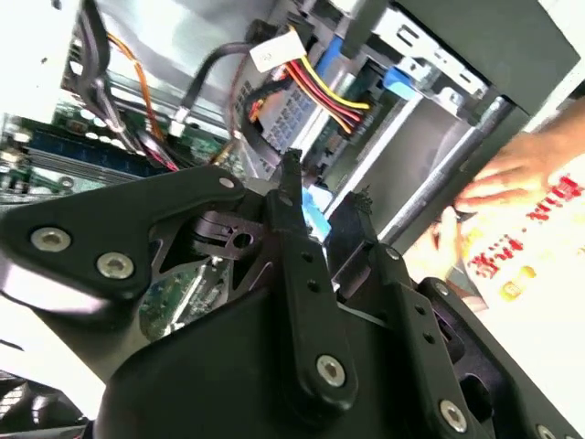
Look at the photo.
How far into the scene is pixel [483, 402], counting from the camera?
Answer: Roughly 3.5 inches.
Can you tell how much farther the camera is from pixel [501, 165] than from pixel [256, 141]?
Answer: Roughly 10.5 inches farther from the camera.
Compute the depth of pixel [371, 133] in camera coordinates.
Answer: About 8.0 inches from the camera.
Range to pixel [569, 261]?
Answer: About 23.8 inches from the camera.
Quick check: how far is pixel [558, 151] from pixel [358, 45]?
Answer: Estimated: 18.3 inches.
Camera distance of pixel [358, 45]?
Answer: Roughly 5.9 inches from the viewpoint.
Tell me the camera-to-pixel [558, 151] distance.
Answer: 18.8 inches, roughly.
